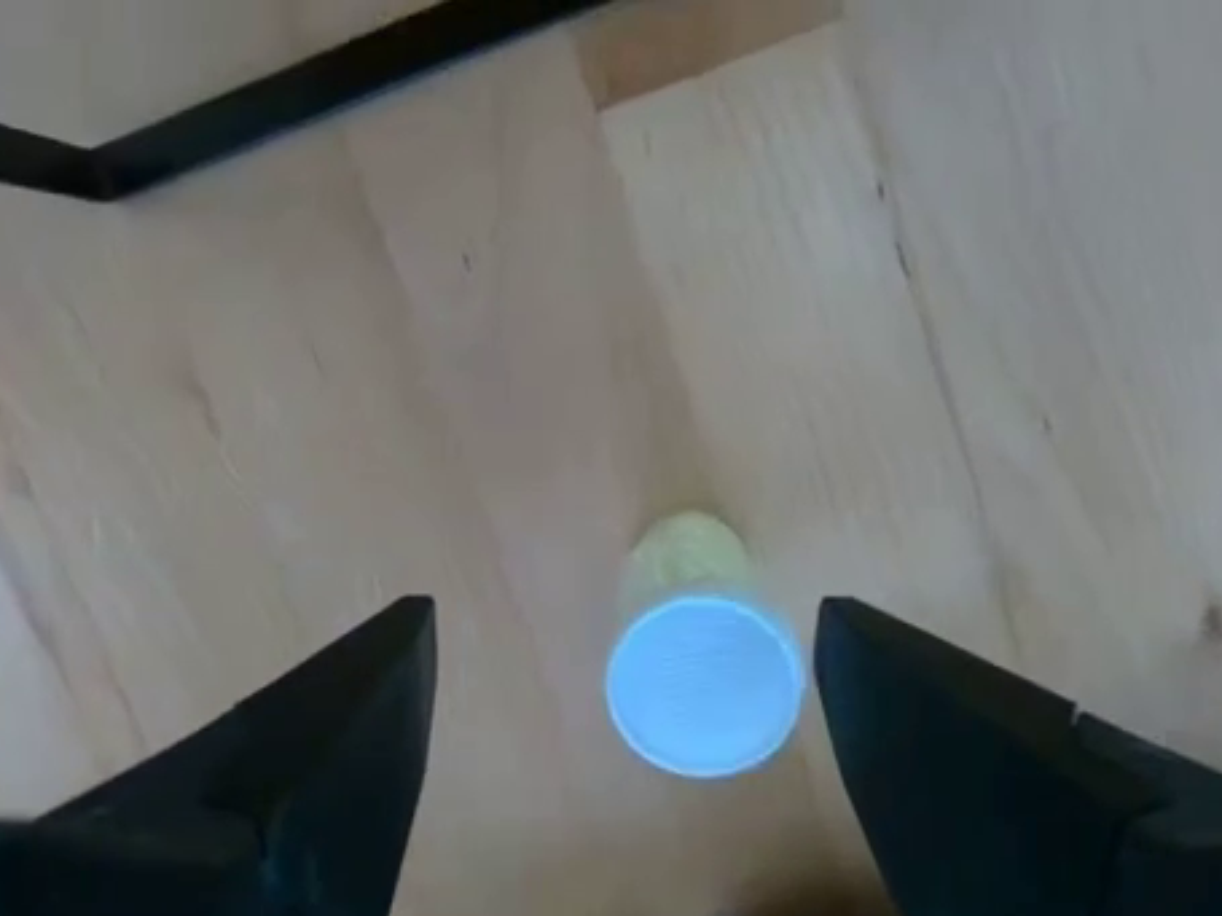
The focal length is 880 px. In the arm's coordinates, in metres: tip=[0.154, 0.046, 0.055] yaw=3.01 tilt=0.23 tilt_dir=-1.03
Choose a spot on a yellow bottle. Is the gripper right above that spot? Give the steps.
Yellow bottle: pixel (699, 672)
Where the gripper would land: (650, 607)
Gap right in the image: about 0.006 m
Gap up in the image: about -0.008 m
Image right, in the arm's axes = (cos(yaw), sin(yaw)) = (cos(3.01), sin(3.01)) = (-0.991, 0.131)
Image up, in the arm's axes = (-sin(yaw), cos(yaw)) = (-0.131, -0.991)
Move = gap right * image right + gap up * image up = 0.006 * (-0.991, 0.131) + (-0.008) * (-0.131, -0.991) = (-0.005, 0.009) m
New position = tip + move = (0.154, 0.046) + (-0.005, 0.009) = (0.149, 0.055) m
Distance to move = sqrt((-0.005)^2 + 0.009^2) = 0.010 m
Lined up (within 0.02 m)? 0.010 < 0.02, so yes
